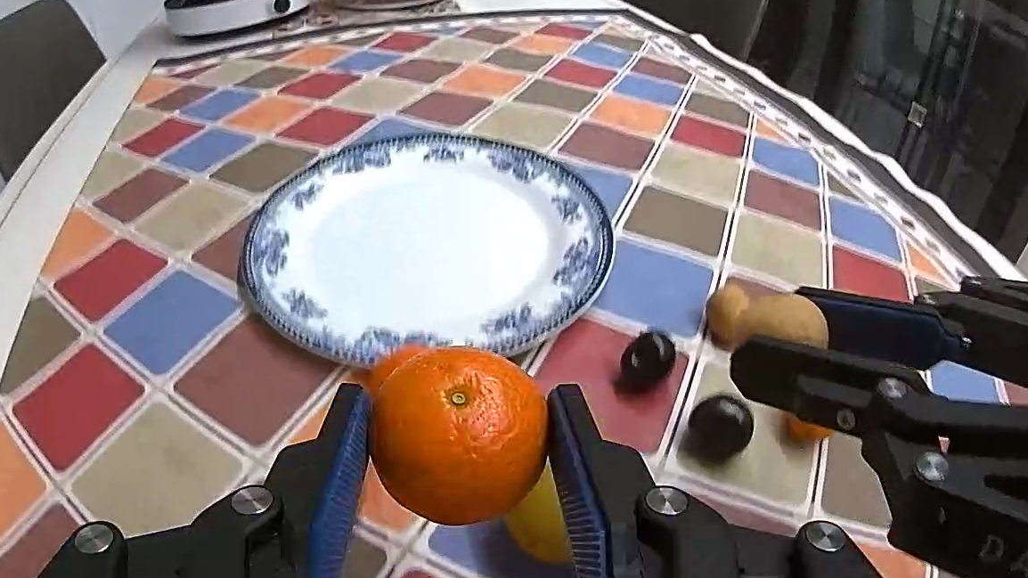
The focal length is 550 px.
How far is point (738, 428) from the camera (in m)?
0.200
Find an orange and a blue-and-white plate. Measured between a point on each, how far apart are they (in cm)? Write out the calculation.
Orange: pixel (461, 419), depth ≈ 10.4 cm
Blue-and-white plate: pixel (442, 239), depth ≈ 32.9 cm
Offset in the image plane ≈ 4.5 cm
Depth offset = 32.9 - 10.4 = 22.5 cm
Distance = sqrt(offset in the image plane^2 + depth offset^2) = sqrt(4.5^2 + 22.5^2) = 22.9 cm
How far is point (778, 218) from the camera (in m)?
0.350
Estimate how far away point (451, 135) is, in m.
0.406
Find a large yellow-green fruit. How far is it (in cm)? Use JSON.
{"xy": [535, 525], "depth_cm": 16.2}
